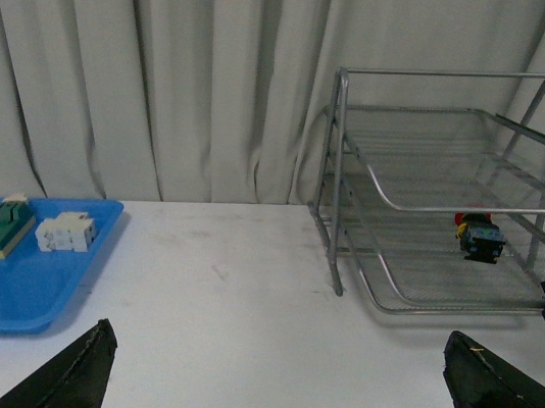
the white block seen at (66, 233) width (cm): 8.3
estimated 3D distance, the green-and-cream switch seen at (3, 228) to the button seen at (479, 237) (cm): 63.5
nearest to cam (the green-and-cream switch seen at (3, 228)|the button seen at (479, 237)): button
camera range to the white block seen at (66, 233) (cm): 59.2
